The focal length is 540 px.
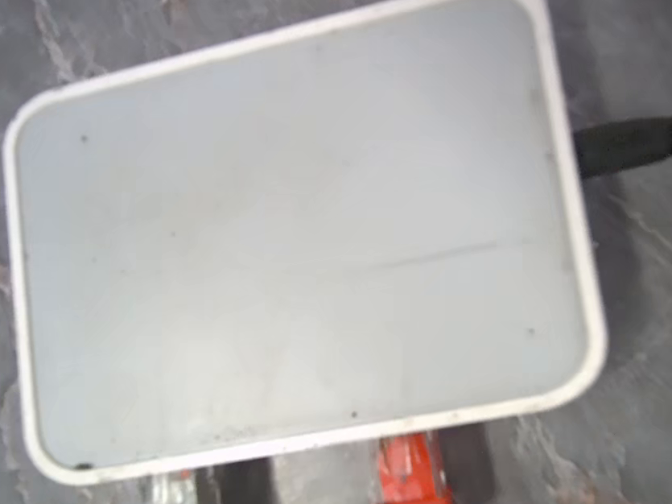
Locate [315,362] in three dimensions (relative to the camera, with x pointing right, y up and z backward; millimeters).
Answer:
(-3, -18, -95)

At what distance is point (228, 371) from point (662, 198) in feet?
0.292

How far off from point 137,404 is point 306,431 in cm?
3.2

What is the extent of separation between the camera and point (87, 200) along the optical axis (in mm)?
115

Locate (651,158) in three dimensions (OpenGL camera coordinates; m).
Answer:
(0.063, 0.017, -0.101)

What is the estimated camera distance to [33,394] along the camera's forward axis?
110mm

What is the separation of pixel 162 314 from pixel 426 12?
0.227 feet

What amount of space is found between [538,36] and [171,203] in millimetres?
71

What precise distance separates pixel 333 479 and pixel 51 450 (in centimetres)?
5.2

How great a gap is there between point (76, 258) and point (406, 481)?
73 millimetres

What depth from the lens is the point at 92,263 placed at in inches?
4.41

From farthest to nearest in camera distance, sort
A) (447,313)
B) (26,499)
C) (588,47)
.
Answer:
(26,499), (588,47), (447,313)

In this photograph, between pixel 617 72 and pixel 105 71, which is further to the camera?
pixel 105 71

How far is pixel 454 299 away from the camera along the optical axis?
3.55 inches

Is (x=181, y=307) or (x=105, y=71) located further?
(x=105, y=71)

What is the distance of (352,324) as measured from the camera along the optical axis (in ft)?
0.310

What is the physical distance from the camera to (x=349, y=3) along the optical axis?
0.128m

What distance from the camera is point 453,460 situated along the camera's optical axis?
4.10 inches

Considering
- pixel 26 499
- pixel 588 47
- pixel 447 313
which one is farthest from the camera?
pixel 26 499

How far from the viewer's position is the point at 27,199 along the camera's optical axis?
0.387 feet

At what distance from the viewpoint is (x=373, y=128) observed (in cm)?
10.0

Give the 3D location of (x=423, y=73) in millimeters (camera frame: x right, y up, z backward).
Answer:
(16, 29, -98)
